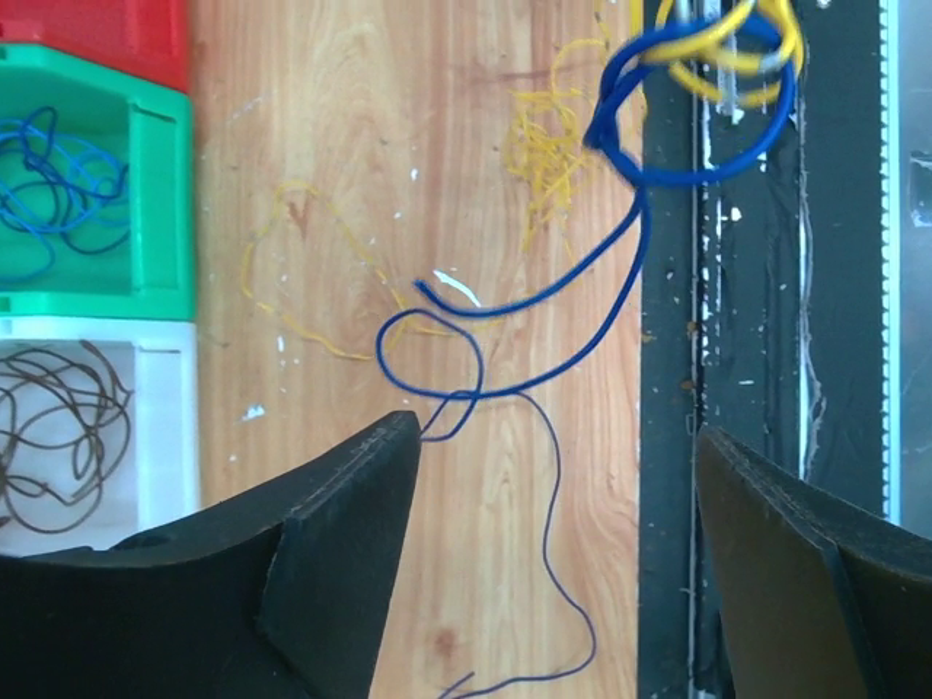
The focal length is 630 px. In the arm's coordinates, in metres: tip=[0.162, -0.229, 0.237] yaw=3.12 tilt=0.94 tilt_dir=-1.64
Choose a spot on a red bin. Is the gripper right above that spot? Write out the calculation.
Red bin: pixel (124, 35)
Where the gripper would land: (533, 410)
Gap right in the image ≈ -0.213 m
Gap up in the image ≈ 0.185 m
Image right, in the arm's axes = (cos(yaw), sin(yaw)) = (cos(3.12), sin(3.12)) = (-1.000, 0.022)
Image up, in the arm's axes = (-sin(yaw), cos(yaw)) = (-0.022, -1.000)
Move = gap right * image right + gap up * image up = -0.213 * (-1.000, 0.022) + 0.185 * (-0.022, -1.000) = (0.209, -0.190) m
Target = tip + move = (0.162, -0.229) + (0.209, -0.190) = (0.371, -0.419) m
Distance to move = sqrt(0.209^2 + (-0.190)^2) = 0.282 m
Lined up (within 0.02 m)? 0.282 >= 0.02, so no
